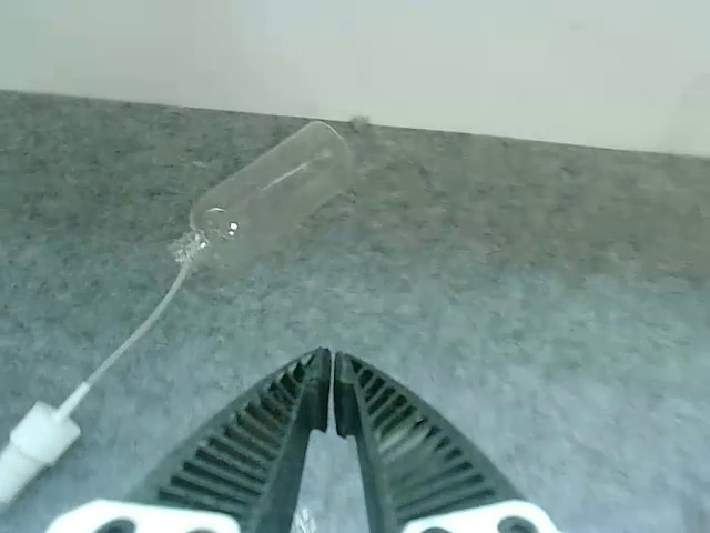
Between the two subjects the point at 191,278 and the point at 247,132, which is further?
the point at 247,132

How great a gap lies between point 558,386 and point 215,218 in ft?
0.718

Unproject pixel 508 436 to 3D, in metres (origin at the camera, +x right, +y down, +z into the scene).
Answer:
(0.071, 0.086, 0.253)

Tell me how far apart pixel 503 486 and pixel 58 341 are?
0.259 meters

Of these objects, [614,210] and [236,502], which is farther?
[614,210]

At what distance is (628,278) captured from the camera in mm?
301

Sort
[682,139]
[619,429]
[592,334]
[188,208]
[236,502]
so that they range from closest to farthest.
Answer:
[236,502] → [619,429] → [592,334] → [188,208] → [682,139]

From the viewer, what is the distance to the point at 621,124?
1.073 ft

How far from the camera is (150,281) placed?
0.283m

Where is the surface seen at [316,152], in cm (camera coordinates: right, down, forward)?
(-3.4, -7.6, 33.3)

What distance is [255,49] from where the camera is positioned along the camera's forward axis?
29.6cm

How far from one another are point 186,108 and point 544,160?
24.5cm

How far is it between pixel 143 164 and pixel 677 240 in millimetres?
341

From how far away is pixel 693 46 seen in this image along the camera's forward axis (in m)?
0.273

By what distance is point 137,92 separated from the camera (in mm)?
331

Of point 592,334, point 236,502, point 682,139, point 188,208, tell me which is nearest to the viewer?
point 236,502

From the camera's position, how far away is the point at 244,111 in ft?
1.113

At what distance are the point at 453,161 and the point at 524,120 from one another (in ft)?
0.171

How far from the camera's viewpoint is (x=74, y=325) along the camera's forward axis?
0.269 m

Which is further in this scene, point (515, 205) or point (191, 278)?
point (515, 205)

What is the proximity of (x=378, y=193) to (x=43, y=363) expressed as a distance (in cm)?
20.8

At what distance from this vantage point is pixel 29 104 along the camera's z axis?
33.9cm

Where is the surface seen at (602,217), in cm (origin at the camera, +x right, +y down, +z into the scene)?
(15.0, -3.2, 32.0)
